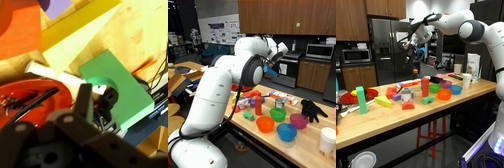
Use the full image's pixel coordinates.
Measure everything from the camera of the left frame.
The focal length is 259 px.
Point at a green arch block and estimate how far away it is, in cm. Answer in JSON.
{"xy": [125, 89], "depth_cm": 49.8}
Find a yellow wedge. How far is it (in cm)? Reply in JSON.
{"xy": [81, 32], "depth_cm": 40.6}
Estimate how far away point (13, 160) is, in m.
0.087
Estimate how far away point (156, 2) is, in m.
0.532
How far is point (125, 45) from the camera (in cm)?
57.3
